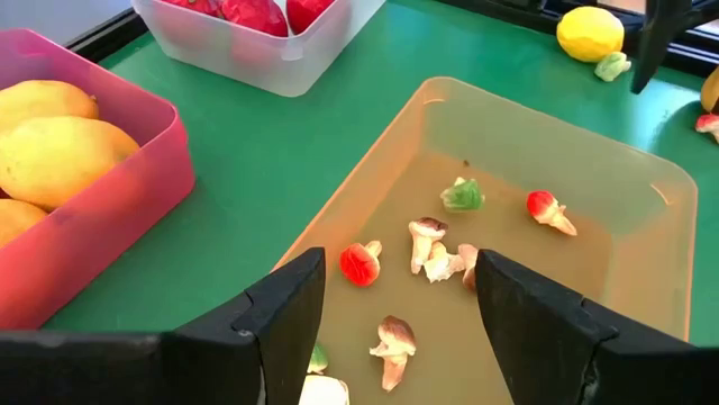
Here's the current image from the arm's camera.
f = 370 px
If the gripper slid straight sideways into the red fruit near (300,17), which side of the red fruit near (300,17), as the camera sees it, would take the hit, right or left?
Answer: right
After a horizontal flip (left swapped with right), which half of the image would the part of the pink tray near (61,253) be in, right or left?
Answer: right
